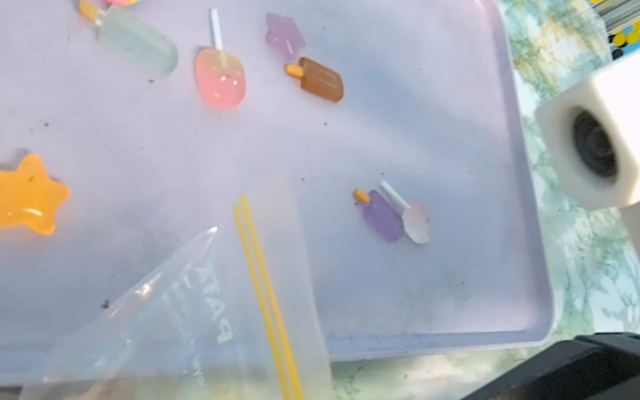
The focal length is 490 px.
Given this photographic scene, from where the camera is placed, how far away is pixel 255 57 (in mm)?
230

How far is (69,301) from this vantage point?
14.8 centimetres

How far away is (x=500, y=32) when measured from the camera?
1.369 feet

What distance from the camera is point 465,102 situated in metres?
0.355

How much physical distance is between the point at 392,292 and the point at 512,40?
1.016ft

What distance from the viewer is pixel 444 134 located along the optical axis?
323 millimetres

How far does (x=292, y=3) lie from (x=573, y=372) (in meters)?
0.204

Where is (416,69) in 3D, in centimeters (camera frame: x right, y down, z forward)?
(6.3, -7.7, 32.3)

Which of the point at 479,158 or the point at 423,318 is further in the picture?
the point at 479,158

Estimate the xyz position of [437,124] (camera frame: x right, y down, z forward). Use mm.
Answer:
(77, -44, 322)

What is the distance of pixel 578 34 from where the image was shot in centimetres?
61.4

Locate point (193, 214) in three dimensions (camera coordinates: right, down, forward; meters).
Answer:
(-0.047, 0.006, 0.185)

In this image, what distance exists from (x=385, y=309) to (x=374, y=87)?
4.72 inches

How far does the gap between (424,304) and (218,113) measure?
0.471ft

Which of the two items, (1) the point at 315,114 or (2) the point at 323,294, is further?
(1) the point at 315,114

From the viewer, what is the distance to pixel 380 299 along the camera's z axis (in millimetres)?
240

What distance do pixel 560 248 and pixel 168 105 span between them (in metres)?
0.349

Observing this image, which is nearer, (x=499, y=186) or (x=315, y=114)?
(x=315, y=114)

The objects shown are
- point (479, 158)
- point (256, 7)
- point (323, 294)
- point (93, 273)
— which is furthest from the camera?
point (479, 158)

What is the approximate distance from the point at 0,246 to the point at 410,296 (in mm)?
186

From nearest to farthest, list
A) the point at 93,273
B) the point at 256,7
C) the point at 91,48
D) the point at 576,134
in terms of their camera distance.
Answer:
the point at 576,134 → the point at 93,273 → the point at 91,48 → the point at 256,7

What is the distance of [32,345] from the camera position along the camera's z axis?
0.138m

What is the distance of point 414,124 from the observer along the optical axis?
304 millimetres
